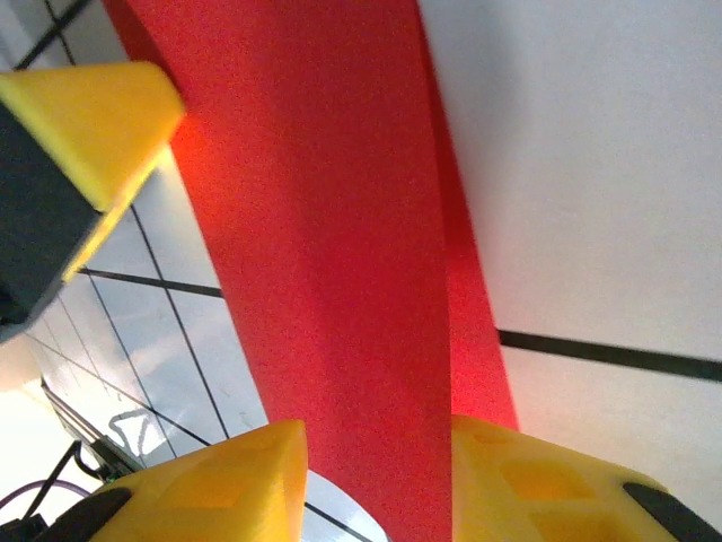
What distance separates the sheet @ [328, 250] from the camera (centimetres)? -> 11.2 cm
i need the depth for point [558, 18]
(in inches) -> 2.4 in
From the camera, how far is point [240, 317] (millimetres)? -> 156 mm
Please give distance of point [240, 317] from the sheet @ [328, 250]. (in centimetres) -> 6.0 cm
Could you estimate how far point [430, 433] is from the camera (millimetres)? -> 113 mm
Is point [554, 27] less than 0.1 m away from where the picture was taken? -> Yes
